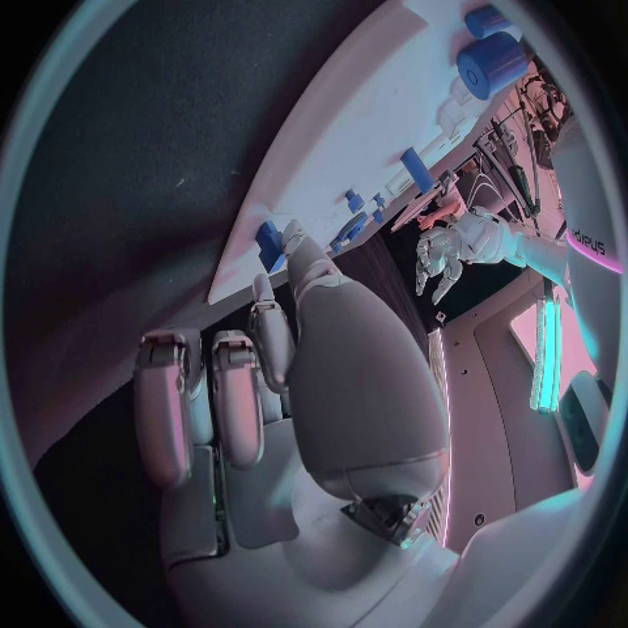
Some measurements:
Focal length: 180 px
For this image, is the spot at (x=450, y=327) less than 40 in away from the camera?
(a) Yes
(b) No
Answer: b
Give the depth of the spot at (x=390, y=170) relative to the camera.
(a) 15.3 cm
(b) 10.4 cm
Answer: a
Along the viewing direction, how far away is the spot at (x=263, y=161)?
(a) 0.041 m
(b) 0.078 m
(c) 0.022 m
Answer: b
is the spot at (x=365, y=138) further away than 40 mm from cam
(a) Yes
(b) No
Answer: a
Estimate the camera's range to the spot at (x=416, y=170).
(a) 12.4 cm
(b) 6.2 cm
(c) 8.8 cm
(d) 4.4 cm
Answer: a
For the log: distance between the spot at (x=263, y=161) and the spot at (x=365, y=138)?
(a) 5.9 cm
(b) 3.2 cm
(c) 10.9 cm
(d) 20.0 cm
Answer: a
